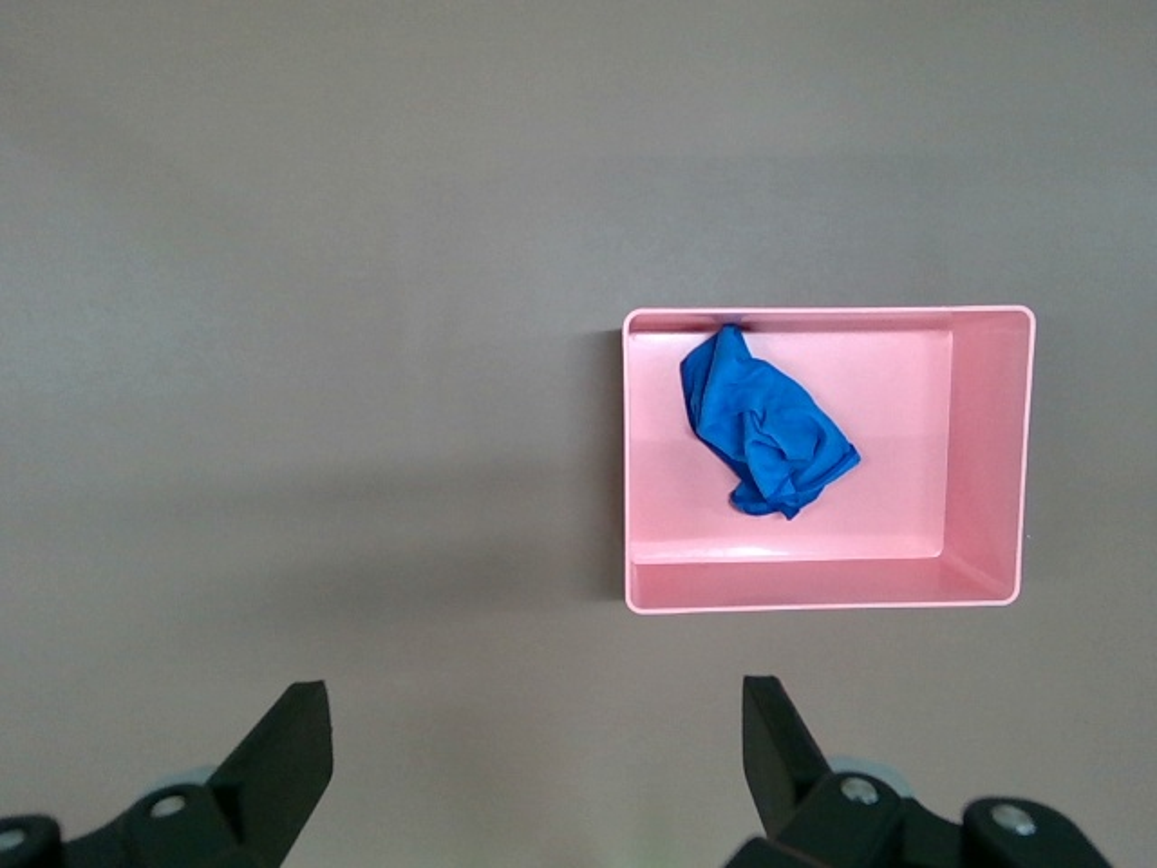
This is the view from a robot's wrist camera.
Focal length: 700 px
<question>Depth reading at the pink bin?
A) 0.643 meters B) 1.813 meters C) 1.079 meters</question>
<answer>A</answer>
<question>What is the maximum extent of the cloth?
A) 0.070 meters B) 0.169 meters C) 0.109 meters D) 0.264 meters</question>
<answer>B</answer>
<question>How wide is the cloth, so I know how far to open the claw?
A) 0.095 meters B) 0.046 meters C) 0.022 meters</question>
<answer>A</answer>
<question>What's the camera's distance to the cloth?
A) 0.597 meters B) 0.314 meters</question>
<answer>A</answer>
